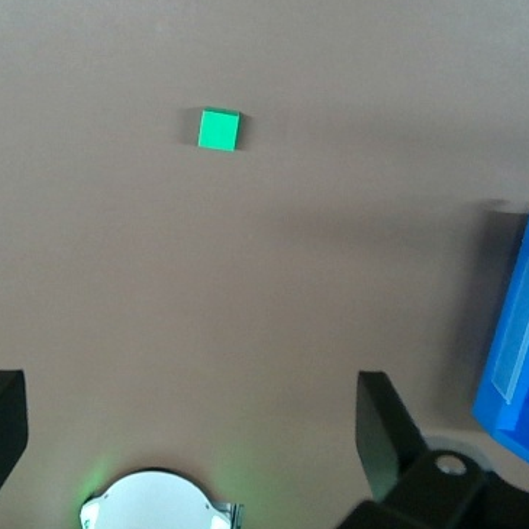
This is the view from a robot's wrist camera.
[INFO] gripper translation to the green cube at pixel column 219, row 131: Right: 0 centimetres; up: 9 centimetres; forward: 37 centimetres.
